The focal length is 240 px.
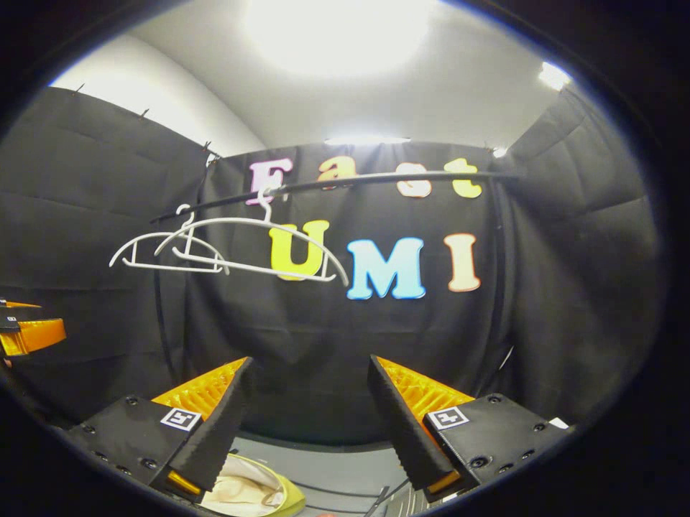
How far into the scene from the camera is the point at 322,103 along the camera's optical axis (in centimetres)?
178.2

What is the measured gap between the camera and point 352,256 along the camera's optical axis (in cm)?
103.6

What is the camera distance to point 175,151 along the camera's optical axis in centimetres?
92.7

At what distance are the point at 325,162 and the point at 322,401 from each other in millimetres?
1418

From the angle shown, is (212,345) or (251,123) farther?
(251,123)

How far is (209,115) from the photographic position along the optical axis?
142.4 centimetres

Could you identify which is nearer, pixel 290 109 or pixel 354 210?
pixel 354 210

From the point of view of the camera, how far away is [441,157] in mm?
1101

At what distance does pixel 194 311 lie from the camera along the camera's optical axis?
3.550ft

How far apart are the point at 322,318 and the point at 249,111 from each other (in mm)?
2397

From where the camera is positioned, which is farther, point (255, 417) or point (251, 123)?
point (251, 123)

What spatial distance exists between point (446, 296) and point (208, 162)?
167.4 centimetres

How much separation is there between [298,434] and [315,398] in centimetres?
33.7

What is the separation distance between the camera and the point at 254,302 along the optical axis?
3.450ft

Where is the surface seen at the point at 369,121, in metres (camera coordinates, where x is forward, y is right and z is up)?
(2.049, 0.316, 1.645)

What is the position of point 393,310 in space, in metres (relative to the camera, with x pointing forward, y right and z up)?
(0.969, 0.216, -0.254)

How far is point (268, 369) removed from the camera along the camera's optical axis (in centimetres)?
98.2

